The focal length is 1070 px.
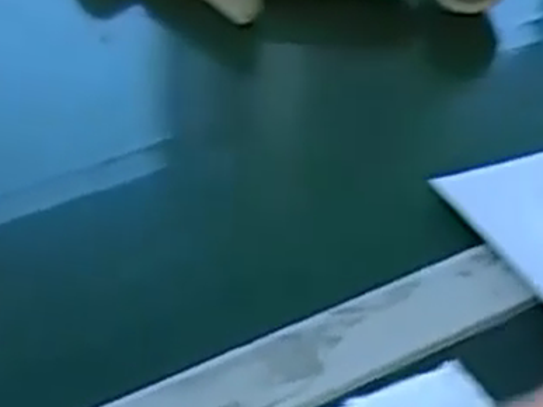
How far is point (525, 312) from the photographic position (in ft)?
1.60

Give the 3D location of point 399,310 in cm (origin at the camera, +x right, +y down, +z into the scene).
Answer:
(5.8, 4.9, 49.1)

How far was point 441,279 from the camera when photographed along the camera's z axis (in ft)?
1.66

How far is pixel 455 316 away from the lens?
19.11 inches

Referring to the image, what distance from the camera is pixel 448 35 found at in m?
0.69

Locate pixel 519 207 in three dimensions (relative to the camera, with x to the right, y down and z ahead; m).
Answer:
(0.125, 0.002, 0.541)

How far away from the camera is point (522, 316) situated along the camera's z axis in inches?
19.11

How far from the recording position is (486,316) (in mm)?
486

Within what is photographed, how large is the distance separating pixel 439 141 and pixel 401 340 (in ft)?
0.79

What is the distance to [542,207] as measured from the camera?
54.0 centimetres

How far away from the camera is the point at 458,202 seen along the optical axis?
0.54 m

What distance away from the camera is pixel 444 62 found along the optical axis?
684mm

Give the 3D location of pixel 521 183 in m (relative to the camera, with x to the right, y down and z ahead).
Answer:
(0.130, -0.011, 0.559)

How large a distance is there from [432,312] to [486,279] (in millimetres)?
35

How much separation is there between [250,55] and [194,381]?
0.29 meters

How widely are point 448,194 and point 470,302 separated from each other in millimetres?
73
